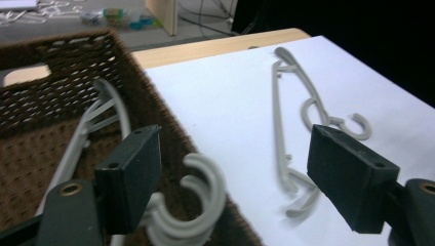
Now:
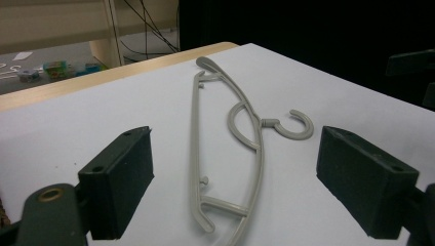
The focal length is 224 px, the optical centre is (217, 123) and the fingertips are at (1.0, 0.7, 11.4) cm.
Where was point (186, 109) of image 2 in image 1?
[268, 95]
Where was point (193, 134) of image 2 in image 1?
[276, 118]
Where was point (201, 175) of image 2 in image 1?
[286, 152]
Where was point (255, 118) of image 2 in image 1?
[325, 114]
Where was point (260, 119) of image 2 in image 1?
[328, 116]
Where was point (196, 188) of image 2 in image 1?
[282, 160]
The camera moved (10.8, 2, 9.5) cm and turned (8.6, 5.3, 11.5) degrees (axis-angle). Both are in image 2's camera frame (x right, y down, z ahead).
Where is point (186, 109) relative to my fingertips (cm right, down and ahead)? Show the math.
Match in image 1: (268, 95)
Lens distortion: small
Without the rotation = (268, 95) rotated by (-8.6, -5.3, -11.5) degrees = (243, 121)
Disparity in x = 243 - 186 = 57 px
Pixels from centre = 243 - 217 = 26 px
Depth = (focal length × move right - pixels from centre × move ahead) / disparity = (224 × 10.8 - 26 × 9.5) / 57 = (2419.2 - 247) / 57 = 2172.2 / 57 = 38.1 cm
Right of the camera = (x - centre x) × depth / focal length = (186 - 217) × 38.1 / 224 = -5.3 cm
Down from the camera = (y - centre y) × depth / focal length = (109 - 123) × 38.1 / 224 = -2.4 cm
From the fingertips = (right, down, depth) - fingertips = (-5.3, -2.4, 38.1) - (1.0, 0.7, 11.4) = (-6.3, -3.1, 26.7) cm
Is that point where the fingertips would close? no
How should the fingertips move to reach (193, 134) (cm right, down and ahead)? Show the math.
Match in image 1: (276, 118)
Lens distortion: small
Without the rotation = (276, 118) rotated by (-8.6, -5.3, -11.5) degrees = (256, 142)
Disparity in x = 256 - 193 = 63 px
Pixels from centre = 256 - 217 = 39 px
Depth = (focal length × move right - pixels from centre × move ahead) / disparity = (224 × 10.8 - 39 × 9.5) / 63 = (2419.2 - 370.5) / 63 = 2048.7 / 63 = 32.5 cm
Right of the camera = (x - centre x) × depth / focal length = (193 - 217) × 32.5 / 224 = -3.5 cm
Down from the camera = (y - centre y) × depth / focal length = (134 - 123) × 32.5 / 224 = 1.6 cm
From the fingertips = (right, down, depth) - fingertips = (-3.5, 1.6, 32.5) - (1.0, 0.7, 11.4) = (-4.5, 0.9, 21.1) cm
Is that point where the fingertips would close? no
